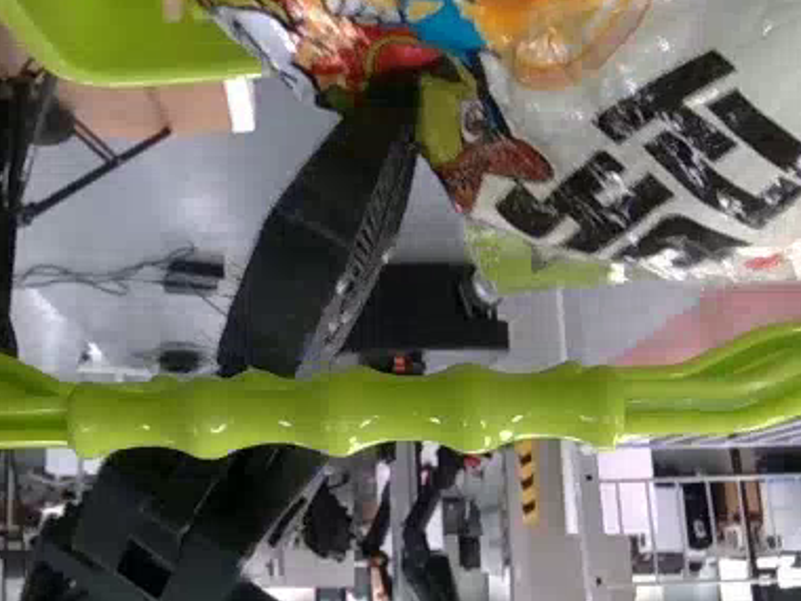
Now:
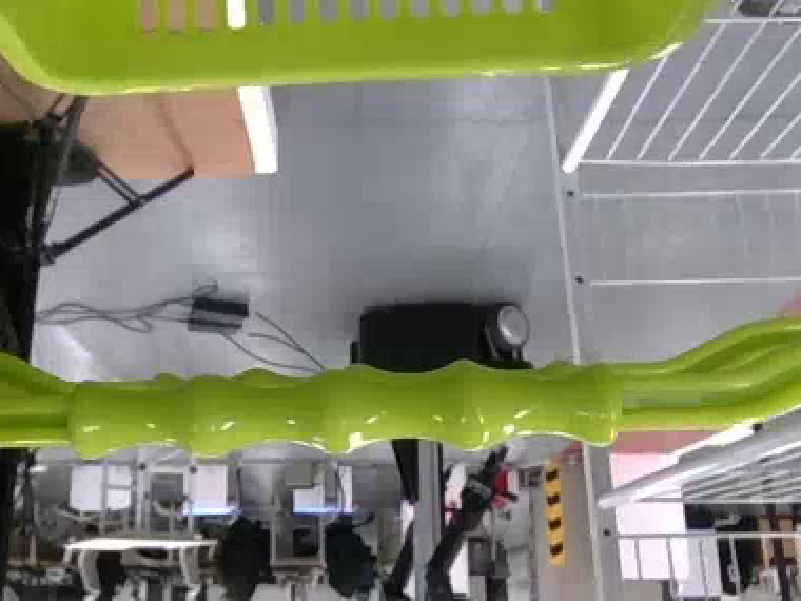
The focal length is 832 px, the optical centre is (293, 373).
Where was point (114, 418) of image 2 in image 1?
moved
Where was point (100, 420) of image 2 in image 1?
moved
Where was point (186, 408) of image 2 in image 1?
moved
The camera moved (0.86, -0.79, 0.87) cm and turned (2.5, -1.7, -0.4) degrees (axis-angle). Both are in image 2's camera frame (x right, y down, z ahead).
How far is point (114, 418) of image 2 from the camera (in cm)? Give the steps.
Same point in image 1: it moved, so can't triangulate
Estimated depth ≈ 16.0 cm
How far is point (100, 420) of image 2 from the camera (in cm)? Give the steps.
Same point in image 1: it moved, so can't triangulate
Estimated depth ≈ 16.0 cm
